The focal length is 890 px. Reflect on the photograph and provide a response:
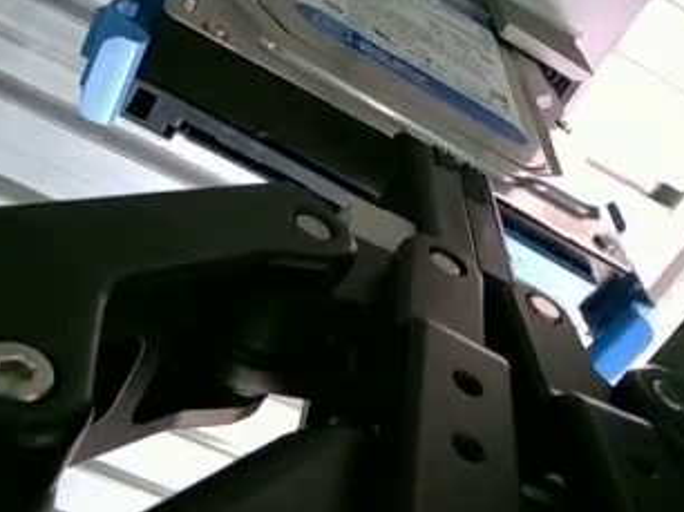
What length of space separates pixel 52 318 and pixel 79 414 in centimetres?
1.1

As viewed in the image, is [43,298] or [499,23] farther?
[499,23]

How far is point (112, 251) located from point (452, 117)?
10.5cm

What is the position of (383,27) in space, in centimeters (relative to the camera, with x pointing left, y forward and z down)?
(-1.0, 20.4, -5.3)

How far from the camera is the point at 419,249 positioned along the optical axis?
119 mm

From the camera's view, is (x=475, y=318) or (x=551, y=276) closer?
(x=475, y=318)

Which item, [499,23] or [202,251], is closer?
[202,251]

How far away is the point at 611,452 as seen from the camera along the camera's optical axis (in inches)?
3.61

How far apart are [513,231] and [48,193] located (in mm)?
229

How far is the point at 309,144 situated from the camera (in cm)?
16.2

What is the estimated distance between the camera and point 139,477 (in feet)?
1.365

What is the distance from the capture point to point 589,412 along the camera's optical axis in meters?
0.099

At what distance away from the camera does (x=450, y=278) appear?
0.385 feet

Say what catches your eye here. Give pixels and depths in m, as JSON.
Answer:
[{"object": "blue-and-white label", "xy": [376, 30], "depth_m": 0.200}]

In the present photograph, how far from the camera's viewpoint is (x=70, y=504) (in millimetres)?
427

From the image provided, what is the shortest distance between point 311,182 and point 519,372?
6.7cm

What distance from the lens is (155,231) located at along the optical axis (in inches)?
3.91

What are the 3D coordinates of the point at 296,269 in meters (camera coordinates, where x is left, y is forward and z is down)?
(0.005, 0.107, 0.002)
